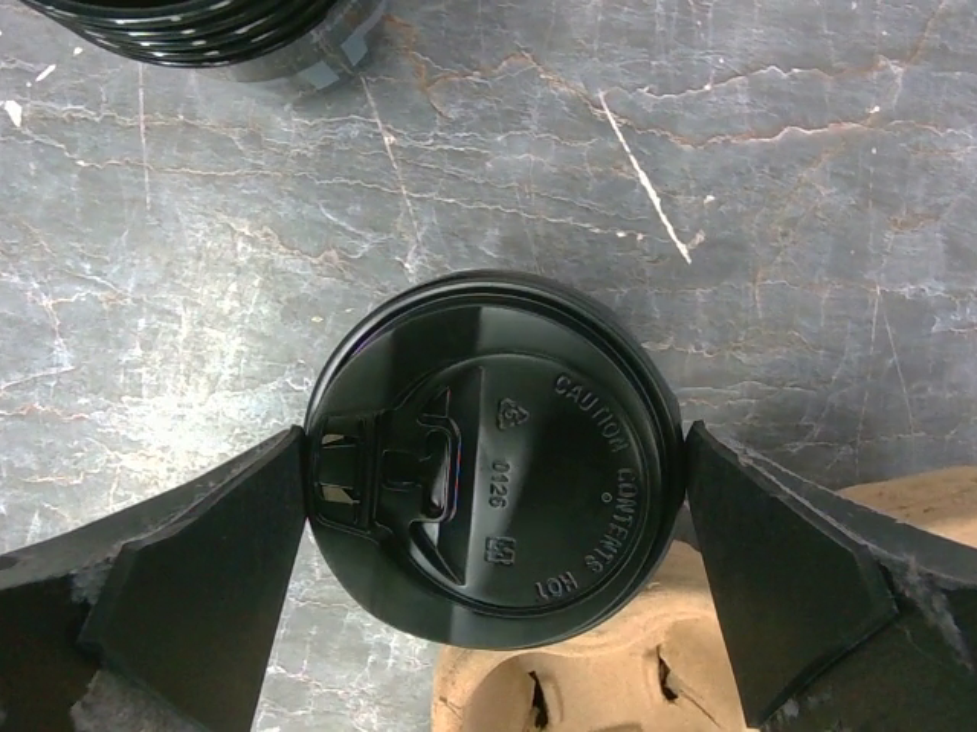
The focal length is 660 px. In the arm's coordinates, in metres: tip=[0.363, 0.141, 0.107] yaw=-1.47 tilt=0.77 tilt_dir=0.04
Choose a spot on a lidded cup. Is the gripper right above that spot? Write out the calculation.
Lidded cup: pixel (493, 458)
Where the gripper would land: (496, 442)
Offset right in the picture ≈ -0.001 m
Offset up in the picture ≈ -0.003 m
Picture right, in the arm's axes = (cos(yaw), sin(yaw)) = (cos(-1.47), sin(-1.47)) = (0.101, -0.995)
Picture up, in the arm's axes = (-sin(yaw), cos(yaw)) = (0.995, 0.101)
Move = offset right × picture right + offset up × picture up = -0.001 × (0.101, -0.995) + (-0.003) × (0.995, 0.101) = (-0.003, 0.001) m
New position = tip + move = (0.363, 0.141) + (-0.003, 0.001) = (0.360, 0.142) m
Length of the move = √((-0.003)² + 0.001²) = 0.003 m
Lined up (within 0.02 m)? 0.003 < 0.02, so yes
